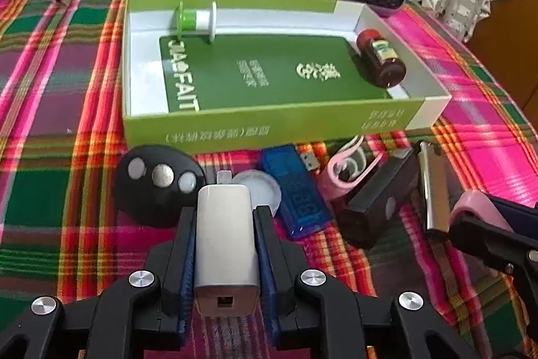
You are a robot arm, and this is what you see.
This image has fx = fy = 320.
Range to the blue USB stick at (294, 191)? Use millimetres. 161 mm.
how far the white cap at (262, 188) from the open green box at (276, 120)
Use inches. 1.6 in.
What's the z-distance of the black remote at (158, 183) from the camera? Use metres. 0.139 m.
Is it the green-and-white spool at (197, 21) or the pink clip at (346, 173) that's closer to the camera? The pink clip.
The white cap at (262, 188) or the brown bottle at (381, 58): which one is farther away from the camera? The brown bottle.
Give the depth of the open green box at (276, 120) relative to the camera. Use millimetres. 176 mm.
